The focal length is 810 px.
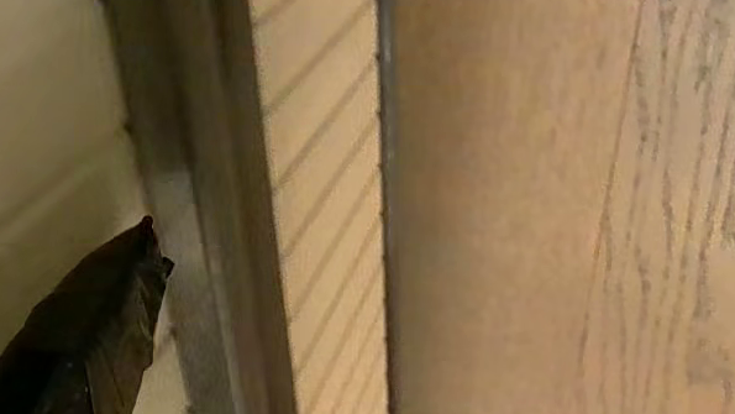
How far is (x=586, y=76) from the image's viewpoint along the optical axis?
15.03 inches

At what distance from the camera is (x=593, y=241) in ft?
1.390

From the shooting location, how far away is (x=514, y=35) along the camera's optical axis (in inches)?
15.03

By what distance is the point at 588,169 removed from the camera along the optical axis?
0.405 m

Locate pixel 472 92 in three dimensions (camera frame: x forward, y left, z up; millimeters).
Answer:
(401, -52, 55)

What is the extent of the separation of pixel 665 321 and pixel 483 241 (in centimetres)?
11.0

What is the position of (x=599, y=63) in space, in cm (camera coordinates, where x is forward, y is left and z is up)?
(37.8, -10.7, 6.5)

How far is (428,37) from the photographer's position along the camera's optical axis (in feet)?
1.293

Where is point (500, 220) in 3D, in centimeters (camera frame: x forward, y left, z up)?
(43.3, -7.2, -0.8)

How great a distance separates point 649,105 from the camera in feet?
1.250

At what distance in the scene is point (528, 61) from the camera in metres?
0.386

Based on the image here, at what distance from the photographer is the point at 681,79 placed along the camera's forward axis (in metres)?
0.371

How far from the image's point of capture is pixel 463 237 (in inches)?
17.50
